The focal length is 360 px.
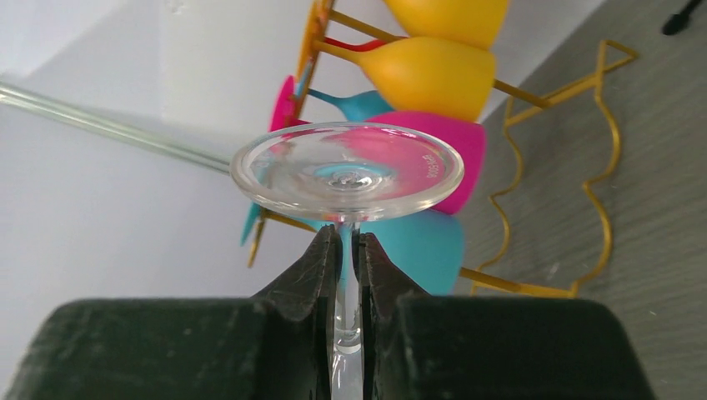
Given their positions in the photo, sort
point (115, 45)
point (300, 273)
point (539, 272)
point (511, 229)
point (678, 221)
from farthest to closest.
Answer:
point (115, 45) → point (511, 229) → point (539, 272) → point (678, 221) → point (300, 273)

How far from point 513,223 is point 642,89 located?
212mm

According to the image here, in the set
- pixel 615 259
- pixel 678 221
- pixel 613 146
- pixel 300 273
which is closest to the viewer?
pixel 300 273

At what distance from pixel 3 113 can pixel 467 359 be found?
1062mm

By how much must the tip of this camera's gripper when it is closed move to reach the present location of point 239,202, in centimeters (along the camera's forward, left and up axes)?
(71.5, 27.5, 1.4)

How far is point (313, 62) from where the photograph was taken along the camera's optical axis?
12.62 inches

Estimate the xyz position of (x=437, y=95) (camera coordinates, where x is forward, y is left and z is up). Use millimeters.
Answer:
(315, -71, 93)

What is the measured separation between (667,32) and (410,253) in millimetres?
364

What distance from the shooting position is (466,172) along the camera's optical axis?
283mm

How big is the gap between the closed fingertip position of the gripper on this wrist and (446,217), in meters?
0.173

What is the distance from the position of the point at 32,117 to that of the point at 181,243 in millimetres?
429

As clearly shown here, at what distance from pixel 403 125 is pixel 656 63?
30.1cm

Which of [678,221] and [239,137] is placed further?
[239,137]

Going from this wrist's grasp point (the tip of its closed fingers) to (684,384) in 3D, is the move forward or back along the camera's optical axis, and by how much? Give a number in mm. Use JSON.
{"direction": "forward", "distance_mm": 123}

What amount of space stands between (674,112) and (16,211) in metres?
1.012

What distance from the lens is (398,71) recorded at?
0.319 metres

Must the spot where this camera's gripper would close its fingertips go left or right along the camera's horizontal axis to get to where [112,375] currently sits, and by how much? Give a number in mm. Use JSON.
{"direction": "left", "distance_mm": 17}

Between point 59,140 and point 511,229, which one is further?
point 59,140

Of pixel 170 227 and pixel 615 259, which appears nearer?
pixel 615 259

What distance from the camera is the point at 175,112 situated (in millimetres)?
772

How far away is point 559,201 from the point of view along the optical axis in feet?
1.449

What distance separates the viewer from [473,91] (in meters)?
0.313

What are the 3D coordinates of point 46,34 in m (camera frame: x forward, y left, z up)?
(0.661, 0.572, 0.308)

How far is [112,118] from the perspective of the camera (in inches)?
32.03

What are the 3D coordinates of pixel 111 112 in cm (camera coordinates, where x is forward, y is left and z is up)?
(79.8, 54.6, 19.7)

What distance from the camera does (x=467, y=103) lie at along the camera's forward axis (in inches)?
12.44

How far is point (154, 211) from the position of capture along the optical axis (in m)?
0.775
